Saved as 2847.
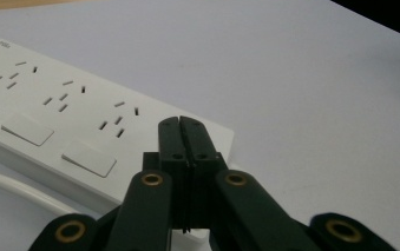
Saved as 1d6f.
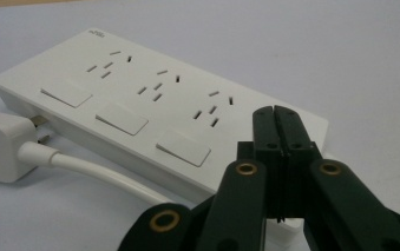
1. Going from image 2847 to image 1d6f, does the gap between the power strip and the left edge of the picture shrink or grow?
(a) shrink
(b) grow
(b)
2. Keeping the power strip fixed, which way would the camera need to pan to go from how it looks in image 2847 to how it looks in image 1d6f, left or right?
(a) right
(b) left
(b)
